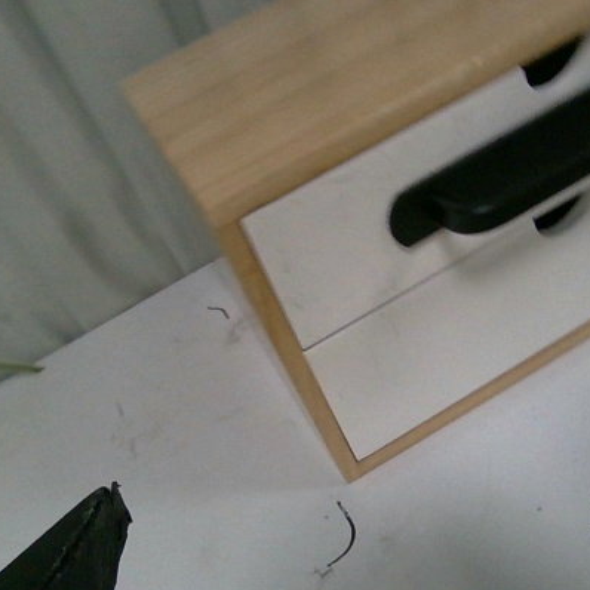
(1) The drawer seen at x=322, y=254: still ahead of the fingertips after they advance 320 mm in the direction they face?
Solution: No
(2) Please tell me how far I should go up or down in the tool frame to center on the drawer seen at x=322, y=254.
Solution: Down: 24 mm
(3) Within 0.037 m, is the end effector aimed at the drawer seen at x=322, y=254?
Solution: Yes
